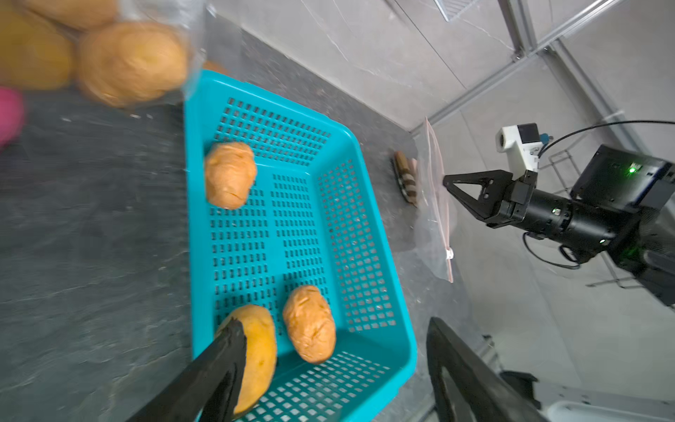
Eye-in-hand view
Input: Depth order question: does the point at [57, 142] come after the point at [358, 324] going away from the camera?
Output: No.
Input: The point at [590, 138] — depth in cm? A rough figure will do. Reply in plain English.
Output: 63 cm.
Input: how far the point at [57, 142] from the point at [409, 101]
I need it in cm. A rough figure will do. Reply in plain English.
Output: Just about 84 cm.
